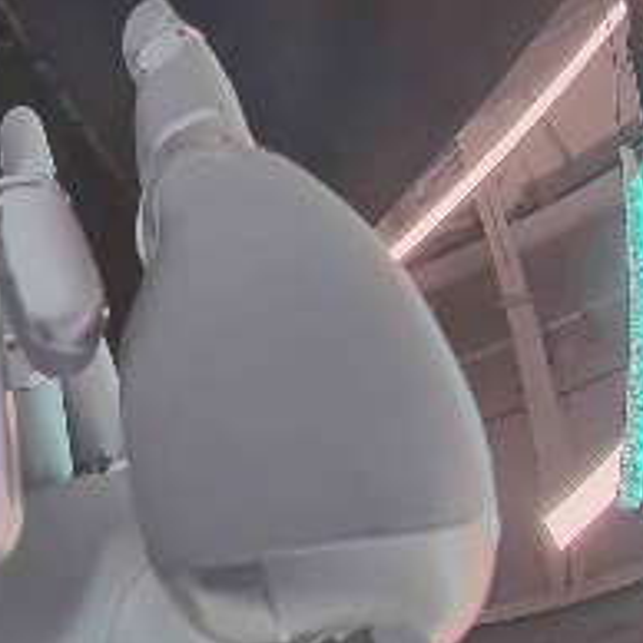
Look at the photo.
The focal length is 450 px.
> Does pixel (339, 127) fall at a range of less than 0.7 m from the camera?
nope
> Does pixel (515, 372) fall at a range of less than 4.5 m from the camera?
yep
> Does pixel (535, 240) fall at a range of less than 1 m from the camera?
nope
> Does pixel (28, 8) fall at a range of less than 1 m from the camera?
yep
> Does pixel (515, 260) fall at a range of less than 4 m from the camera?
yep
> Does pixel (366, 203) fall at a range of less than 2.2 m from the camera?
yep
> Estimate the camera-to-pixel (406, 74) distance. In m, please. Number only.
1.16
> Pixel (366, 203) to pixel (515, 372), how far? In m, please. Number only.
1.89
